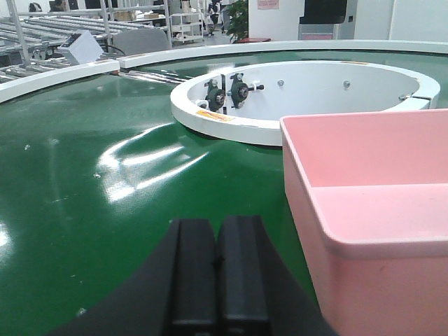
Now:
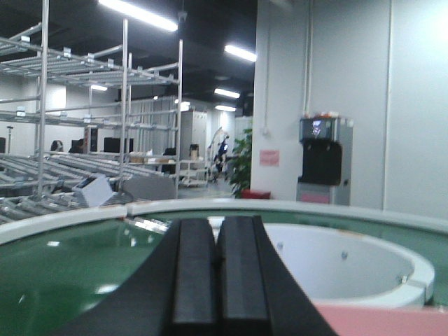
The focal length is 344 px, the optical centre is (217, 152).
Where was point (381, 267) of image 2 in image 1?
[384, 91]
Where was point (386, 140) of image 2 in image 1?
out of view
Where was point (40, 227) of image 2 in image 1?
[34, 86]
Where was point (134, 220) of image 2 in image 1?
[129, 73]
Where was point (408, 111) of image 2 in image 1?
out of view
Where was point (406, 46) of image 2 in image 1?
out of view
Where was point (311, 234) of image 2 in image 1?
[313, 67]
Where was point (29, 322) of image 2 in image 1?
[40, 165]
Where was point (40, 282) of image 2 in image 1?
[45, 132]
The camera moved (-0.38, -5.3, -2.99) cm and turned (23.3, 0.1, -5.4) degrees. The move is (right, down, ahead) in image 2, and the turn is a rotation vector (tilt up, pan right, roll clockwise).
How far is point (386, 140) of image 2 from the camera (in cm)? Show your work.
Same point in image 1: out of view, so can't triangulate
Depth: about 326.9 cm
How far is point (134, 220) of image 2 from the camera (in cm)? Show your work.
Same point in image 1: (129, 73)
Lens distortion: small
With the camera's turn undone = (129, 73) rotated by (-23.3, -0.1, 5.4) degrees = (131, 207)
Parallax in y = 207 - 220 = -13 px
Pixels from centre = 207 - 152 = 55 px
Depth = (focal length * move down - pixels from centre * move ahead) / parallax = (344 * (-5.3) - 55 * (-2.99)) / (-13) = (-1823.2 - (-164.45)) / (-13) = -1658.75 / (-13) = 127.6 cm
